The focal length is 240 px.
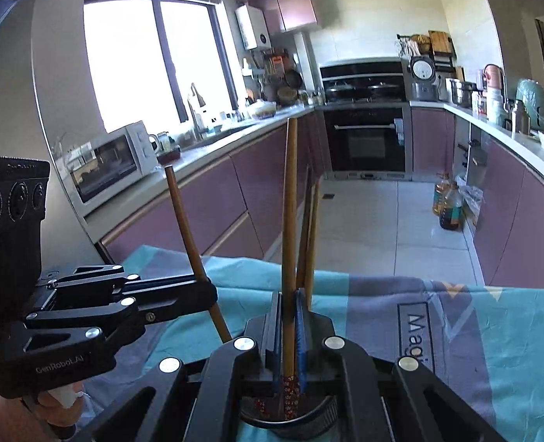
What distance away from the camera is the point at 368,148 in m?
1.971

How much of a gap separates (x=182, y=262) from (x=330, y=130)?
78.10 inches

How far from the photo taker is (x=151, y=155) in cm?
88.6

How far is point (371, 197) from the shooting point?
1858mm

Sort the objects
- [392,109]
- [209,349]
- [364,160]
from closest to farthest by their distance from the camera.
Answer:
[209,349] → [392,109] → [364,160]

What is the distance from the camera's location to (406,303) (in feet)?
0.745

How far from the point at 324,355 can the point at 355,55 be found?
2.663 meters

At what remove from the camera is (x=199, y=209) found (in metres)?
0.924

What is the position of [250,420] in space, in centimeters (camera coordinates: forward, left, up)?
(9.9, 1.5, -11.2)

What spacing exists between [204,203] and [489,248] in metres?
1.340

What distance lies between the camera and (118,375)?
0.220 m

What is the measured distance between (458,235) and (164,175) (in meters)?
1.675

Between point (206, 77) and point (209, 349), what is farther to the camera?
point (206, 77)

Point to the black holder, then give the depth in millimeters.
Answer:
[292, 425], 93 millimeters

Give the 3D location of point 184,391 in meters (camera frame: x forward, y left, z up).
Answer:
(0.057, 0.028, -0.052)

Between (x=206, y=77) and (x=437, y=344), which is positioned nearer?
(x=437, y=344)

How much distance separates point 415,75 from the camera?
162.2 cm

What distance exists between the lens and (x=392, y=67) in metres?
1.721
